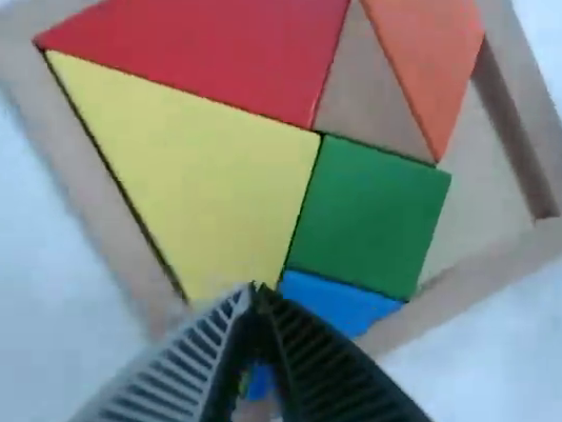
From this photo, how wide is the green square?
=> The width across the green square works out to 3.3 cm.
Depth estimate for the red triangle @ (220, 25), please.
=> In this image, the depth of the red triangle @ (220, 25) is roughly 10.8 cm.
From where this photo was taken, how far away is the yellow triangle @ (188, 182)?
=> The z-distance from the camera to the yellow triangle @ (188, 182) is 11.2 cm.
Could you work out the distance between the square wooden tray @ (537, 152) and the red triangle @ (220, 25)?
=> Taking depth into account, the square wooden tray and the red triangle @ (220, 25) are 8.3 cm apart.
